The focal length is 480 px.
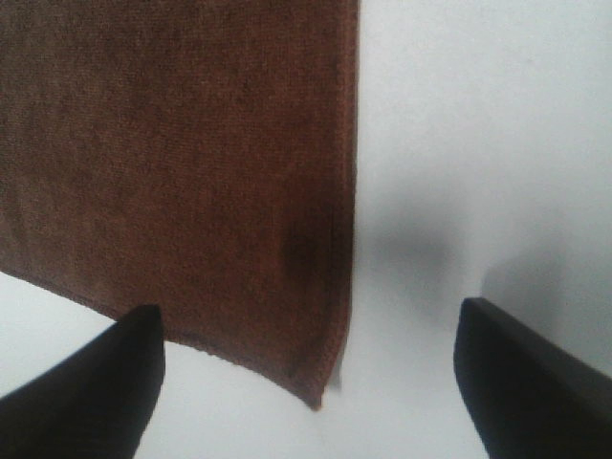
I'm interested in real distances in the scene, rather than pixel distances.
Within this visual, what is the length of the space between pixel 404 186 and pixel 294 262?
0.05 metres

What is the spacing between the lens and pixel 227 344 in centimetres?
18.8

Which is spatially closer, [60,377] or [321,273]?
[60,377]

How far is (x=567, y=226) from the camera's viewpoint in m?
0.12

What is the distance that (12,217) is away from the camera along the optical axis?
0.24m

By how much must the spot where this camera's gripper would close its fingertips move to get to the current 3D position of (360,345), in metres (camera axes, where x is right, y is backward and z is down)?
(0.018, -0.040, 0.013)

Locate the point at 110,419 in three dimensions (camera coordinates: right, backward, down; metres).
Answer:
(-0.037, -0.091, 0.039)

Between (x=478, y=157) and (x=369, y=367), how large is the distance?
7.8 cm

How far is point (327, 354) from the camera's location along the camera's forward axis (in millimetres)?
164

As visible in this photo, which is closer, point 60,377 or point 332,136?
point 60,377

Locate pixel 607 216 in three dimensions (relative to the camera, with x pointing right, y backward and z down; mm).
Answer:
(72, -116, 1)

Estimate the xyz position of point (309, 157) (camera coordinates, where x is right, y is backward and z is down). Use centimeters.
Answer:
(0.1, -14.9, -1.7)

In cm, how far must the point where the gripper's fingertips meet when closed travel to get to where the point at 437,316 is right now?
4.5

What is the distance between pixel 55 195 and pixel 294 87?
138 mm

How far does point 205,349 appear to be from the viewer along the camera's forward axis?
0.20 meters

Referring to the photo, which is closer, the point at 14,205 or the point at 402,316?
the point at 402,316

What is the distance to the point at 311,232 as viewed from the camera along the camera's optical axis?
155mm

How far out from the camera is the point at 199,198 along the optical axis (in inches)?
6.95

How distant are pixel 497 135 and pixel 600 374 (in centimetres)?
6.3

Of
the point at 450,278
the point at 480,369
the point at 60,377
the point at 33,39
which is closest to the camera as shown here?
the point at 60,377

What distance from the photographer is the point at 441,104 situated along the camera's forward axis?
0.13 m

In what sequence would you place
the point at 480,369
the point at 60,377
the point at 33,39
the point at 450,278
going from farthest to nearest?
the point at 33,39 > the point at 450,278 > the point at 480,369 > the point at 60,377

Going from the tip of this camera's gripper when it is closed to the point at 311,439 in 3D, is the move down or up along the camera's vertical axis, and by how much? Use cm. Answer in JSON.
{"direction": "down", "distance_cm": 5.3}

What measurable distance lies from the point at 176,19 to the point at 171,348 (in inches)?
5.29

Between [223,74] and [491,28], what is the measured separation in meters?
0.08

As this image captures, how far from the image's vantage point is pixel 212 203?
0.17 meters

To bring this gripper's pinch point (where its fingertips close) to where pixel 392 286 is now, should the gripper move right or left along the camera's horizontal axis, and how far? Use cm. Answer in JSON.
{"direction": "right", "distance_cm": 2.7}
